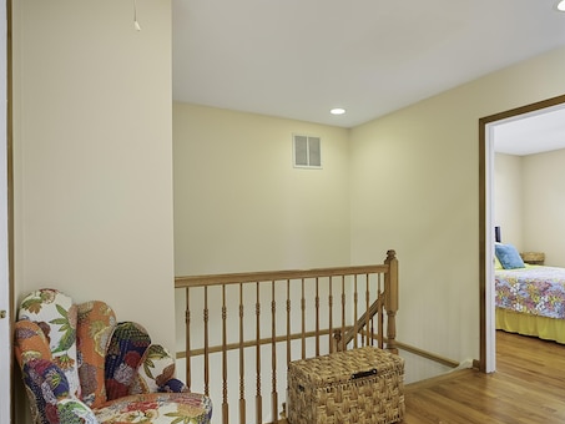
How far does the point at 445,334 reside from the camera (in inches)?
144

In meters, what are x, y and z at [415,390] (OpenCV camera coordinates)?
(1.02, 1.36, 2.94)

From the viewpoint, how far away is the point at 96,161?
2008mm

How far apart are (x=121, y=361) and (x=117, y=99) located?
4.23ft

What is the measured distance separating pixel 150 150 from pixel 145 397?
121 centimetres

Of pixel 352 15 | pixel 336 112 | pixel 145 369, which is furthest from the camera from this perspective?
pixel 336 112

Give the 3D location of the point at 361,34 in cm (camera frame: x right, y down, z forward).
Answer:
(52, -117, 265)

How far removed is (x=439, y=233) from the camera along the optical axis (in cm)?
377

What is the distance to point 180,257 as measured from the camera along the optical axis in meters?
4.08

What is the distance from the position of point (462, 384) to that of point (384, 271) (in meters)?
1.10

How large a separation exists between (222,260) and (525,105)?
3.12m

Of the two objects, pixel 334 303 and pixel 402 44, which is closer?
pixel 402 44

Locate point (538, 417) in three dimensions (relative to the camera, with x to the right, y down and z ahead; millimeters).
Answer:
(1659, 1331, 2463)

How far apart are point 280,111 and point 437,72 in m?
1.73

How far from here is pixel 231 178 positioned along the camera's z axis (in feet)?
14.3

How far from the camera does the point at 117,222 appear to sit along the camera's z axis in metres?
2.04

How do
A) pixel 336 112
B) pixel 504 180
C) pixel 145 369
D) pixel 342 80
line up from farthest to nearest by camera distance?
pixel 504 180, pixel 336 112, pixel 342 80, pixel 145 369

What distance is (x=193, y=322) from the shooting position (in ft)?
13.0

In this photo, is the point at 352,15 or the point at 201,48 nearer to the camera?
the point at 352,15

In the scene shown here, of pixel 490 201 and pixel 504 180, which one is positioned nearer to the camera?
pixel 490 201

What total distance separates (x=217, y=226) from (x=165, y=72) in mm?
2283

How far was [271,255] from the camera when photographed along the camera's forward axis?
4557mm

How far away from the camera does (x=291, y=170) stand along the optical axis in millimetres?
4716
